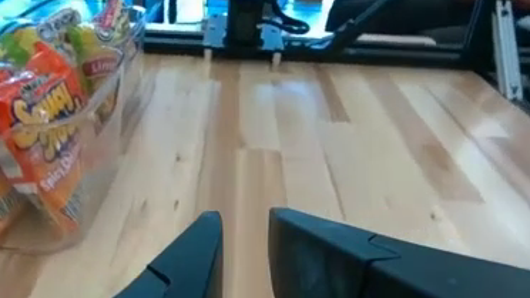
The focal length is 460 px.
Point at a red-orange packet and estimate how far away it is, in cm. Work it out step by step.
Pixel: (36, 99)
Endpoints: (14, 78), (77, 227)
Size in pixels = √((77 - 14)² + (227 - 78)²) = 162 px
Physical size ≈ 12.0 cm
Depth = focal length × physical size / size in pixels = 460 × 12.0 / 162 = 34.1 cm
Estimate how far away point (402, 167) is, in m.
0.457
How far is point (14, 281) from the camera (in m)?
0.310
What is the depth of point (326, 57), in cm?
74.6
